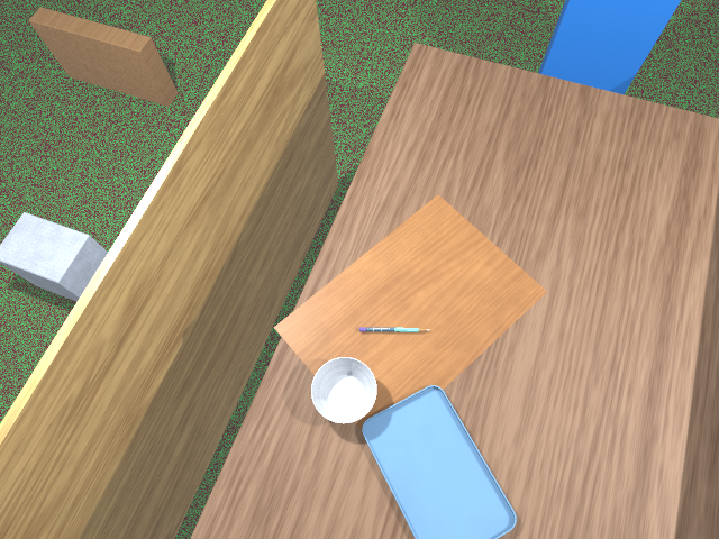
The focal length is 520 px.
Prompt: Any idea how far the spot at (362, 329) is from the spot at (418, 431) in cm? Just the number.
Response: 23.2

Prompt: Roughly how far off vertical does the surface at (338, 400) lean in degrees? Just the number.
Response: 90

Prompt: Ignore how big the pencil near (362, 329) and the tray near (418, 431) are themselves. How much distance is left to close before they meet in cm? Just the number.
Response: 11.3

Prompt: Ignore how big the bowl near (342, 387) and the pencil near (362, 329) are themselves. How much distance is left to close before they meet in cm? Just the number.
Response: 7.7

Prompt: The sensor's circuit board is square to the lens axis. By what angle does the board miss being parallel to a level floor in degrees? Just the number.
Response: 24

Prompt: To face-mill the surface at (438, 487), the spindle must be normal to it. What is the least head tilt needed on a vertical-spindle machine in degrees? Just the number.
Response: 0

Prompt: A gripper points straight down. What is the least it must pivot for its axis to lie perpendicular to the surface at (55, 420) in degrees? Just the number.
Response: 90

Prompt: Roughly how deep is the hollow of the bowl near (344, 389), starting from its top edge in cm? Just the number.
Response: 4.1

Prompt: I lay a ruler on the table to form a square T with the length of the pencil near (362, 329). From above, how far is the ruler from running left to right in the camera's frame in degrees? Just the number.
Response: 85

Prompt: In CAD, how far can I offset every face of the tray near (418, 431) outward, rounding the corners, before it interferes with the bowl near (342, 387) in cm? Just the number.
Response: 1.9

